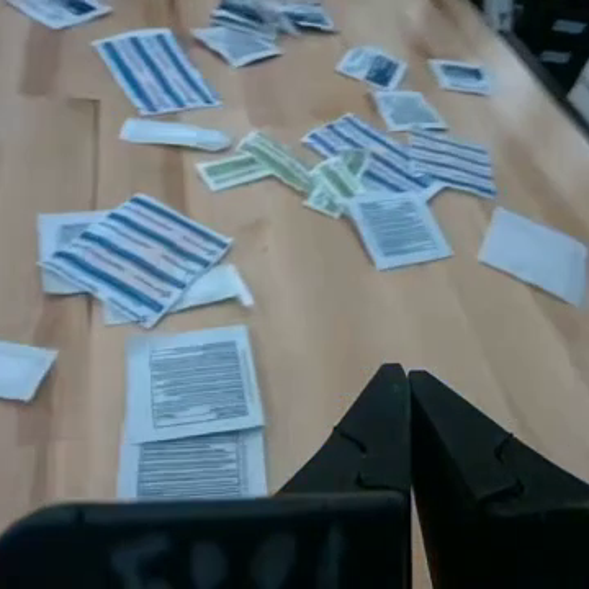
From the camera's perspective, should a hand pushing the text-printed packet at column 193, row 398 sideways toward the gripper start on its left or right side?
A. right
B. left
B.
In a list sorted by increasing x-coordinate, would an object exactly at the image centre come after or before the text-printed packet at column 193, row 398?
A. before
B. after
B.
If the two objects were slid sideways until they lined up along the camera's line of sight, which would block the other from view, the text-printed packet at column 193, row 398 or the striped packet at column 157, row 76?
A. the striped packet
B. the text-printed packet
B.
